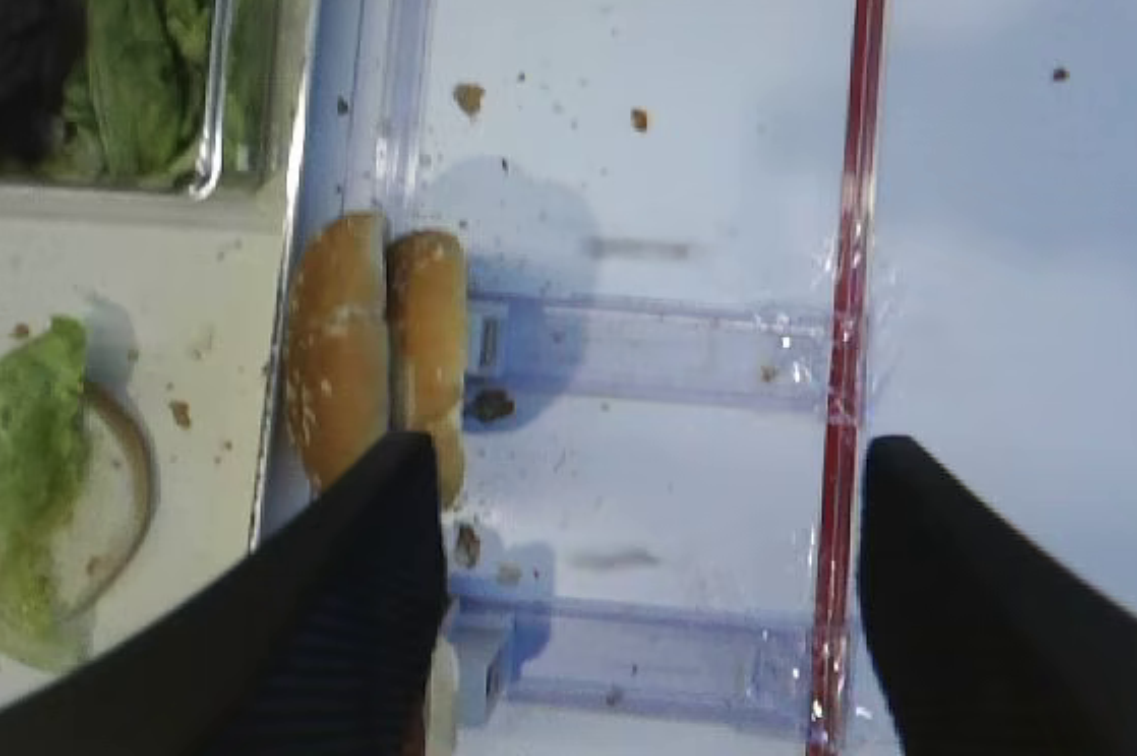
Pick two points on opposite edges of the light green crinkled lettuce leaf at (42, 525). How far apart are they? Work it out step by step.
Real span ≈ 11.5 cm
Opposite edges: (42, 334), (42, 667)
Span in the image = 667 − 334 = 333 px
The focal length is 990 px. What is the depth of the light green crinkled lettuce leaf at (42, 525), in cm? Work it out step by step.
Distance from the camera = focal length × real span ÷ span in the image = 990 × 11.5 ÷ 333 = 34.2 cm
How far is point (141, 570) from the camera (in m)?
0.353
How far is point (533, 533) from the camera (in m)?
0.350
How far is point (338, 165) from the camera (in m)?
0.361
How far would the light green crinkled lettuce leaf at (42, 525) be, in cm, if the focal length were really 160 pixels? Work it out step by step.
Distance from the camera = focal length × real span ÷ span in the image = 160 × 11.5 ÷ 333 = 5.5 cm
